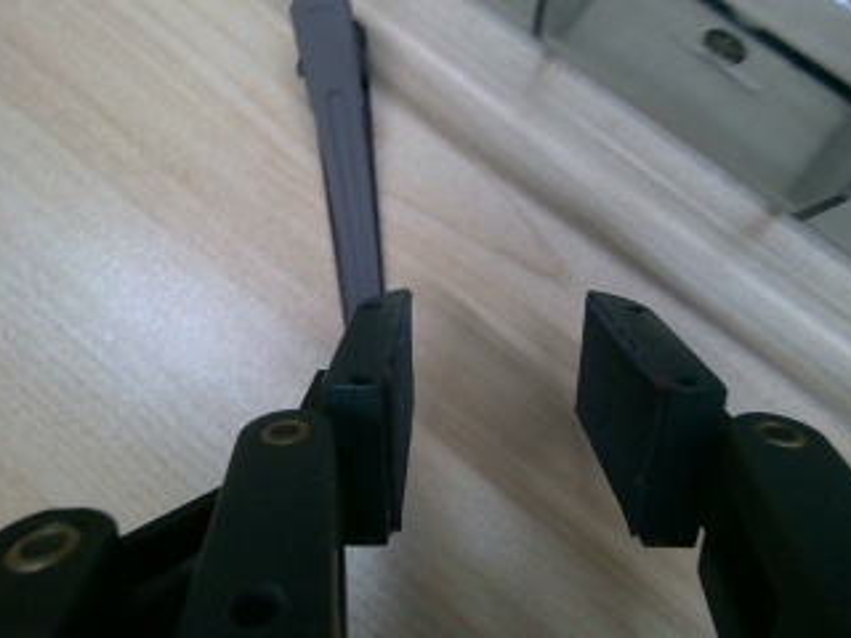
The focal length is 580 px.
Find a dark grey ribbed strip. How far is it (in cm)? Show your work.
Location: (344, 147)
Edges: (319, 162), (374, 154)
Size in pixels = √((374 - 319)² + (162 - 154)²) = 56 px
Physical size ≈ 1.1 cm
Depth = focal length × physical size / size in pixels = 580 × 1.1 / 56 = 11.4 cm
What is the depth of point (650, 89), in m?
0.12
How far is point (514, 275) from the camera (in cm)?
11.8
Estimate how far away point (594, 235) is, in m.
0.12
